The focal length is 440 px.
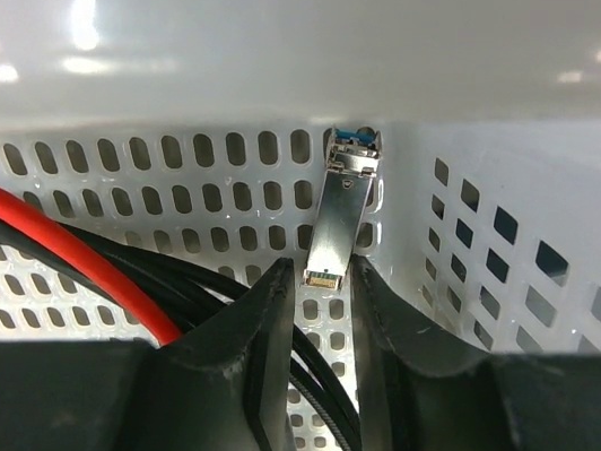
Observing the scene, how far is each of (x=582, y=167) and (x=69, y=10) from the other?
15.2 centimetres

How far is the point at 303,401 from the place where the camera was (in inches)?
7.49

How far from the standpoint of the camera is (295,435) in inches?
8.02

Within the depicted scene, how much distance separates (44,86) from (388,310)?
0.111 metres

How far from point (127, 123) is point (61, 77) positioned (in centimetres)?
2.1

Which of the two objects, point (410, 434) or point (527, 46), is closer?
point (410, 434)

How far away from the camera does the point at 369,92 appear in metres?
0.122

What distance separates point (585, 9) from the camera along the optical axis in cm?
10.9

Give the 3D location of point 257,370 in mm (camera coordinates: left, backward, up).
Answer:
(7, -77, -25)

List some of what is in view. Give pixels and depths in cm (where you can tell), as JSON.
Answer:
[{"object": "white perforated basket", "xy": [494, 199]}, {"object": "plug", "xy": [342, 215], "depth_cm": 13.0}]

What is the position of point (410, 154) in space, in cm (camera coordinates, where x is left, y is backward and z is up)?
(-3.3, -13.2, 2.2)

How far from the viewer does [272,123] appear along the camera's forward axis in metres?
0.126

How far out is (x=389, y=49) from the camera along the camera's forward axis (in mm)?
116

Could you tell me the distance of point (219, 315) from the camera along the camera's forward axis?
0.096m

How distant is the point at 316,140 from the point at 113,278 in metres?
0.066

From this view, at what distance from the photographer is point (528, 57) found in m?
0.115

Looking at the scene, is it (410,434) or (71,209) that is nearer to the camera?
(410,434)
